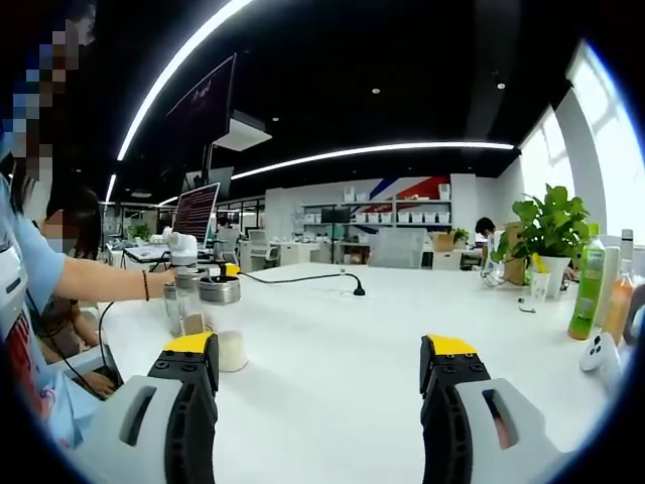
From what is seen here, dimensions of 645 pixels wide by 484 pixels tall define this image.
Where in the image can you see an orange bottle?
(621, 292)

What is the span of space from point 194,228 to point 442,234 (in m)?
2.771

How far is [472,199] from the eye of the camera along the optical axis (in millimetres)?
4069

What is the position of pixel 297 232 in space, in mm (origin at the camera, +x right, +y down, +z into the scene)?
(-609, -250, 5801)

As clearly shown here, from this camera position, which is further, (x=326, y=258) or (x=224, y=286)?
(x=326, y=258)

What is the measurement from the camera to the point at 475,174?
4032 millimetres

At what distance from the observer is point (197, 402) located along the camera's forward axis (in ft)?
0.164

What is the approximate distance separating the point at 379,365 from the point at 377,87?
9.268 feet

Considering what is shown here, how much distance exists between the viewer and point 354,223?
5.562m

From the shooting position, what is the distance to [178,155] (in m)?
0.698

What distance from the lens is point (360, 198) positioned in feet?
18.089

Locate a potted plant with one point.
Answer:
(550, 242)

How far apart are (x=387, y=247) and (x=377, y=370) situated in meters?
1.494

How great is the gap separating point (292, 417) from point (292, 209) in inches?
228.43

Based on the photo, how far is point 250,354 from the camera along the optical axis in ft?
0.898

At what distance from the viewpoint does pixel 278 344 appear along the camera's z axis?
31.6 centimetres

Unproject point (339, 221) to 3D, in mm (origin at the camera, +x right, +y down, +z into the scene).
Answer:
(380, -403, 4219)

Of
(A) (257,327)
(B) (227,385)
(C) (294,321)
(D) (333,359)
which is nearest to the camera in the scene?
(B) (227,385)

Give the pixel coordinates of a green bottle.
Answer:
(588, 287)

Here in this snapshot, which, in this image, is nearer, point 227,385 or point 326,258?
point 227,385
